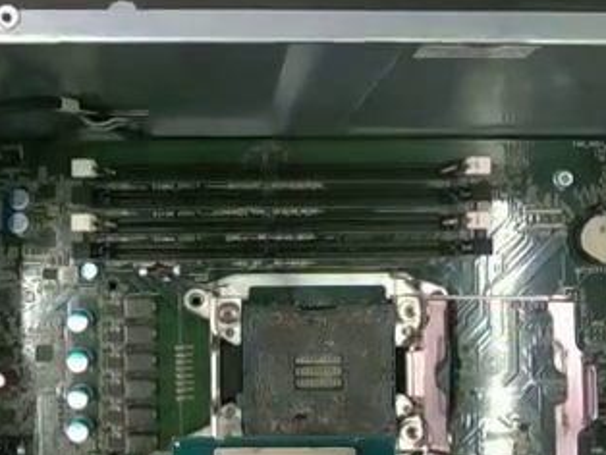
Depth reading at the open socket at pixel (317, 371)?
29.6 cm
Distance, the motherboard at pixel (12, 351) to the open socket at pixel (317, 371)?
11.8 cm
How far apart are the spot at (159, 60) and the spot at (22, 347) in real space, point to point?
16.7 cm
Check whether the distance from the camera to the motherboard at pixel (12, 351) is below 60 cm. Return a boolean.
true
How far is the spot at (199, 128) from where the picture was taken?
28.7 cm
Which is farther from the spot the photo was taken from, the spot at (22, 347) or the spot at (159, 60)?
the spot at (22, 347)
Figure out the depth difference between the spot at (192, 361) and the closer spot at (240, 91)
7.0 cm
